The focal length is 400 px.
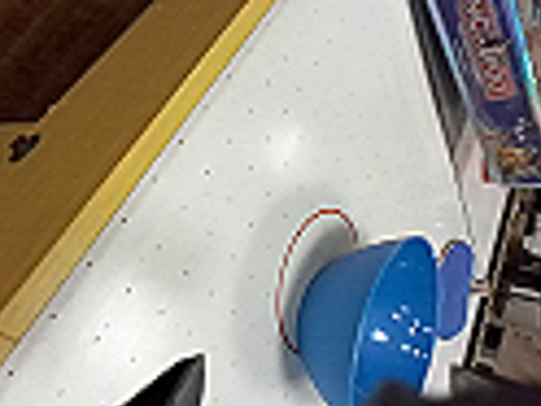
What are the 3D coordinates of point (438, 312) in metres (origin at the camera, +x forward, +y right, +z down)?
(0.354, 0.149, 0.097)

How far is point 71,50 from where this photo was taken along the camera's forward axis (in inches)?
34.82

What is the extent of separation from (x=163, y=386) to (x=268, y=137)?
0.196 metres

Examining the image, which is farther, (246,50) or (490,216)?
(490,216)

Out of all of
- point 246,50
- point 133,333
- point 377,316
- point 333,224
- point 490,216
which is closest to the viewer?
point 133,333

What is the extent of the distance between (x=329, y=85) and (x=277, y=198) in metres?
0.106

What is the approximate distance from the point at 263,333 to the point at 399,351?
0.487 ft

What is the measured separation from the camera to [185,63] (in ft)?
0.669

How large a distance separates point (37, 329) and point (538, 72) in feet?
1.599

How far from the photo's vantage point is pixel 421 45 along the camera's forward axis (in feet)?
1.440

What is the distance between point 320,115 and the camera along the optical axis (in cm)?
31.1

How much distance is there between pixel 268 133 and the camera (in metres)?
0.267

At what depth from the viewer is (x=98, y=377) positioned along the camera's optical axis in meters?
0.191

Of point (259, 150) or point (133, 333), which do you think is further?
point (259, 150)

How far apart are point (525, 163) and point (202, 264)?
441 millimetres

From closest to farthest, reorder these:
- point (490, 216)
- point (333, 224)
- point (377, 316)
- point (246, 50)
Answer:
point (246, 50), point (333, 224), point (377, 316), point (490, 216)

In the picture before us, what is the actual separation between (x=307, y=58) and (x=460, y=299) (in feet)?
1.588

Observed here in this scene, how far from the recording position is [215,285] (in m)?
0.244

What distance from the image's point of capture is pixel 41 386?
17.1cm

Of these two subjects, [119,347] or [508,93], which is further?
[508,93]

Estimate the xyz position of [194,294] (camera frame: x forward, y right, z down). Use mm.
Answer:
(231, -45, 54)

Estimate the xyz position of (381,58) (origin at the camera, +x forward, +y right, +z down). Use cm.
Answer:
(37.7, 10.5, -13.6)

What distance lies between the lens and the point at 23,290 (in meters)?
0.144
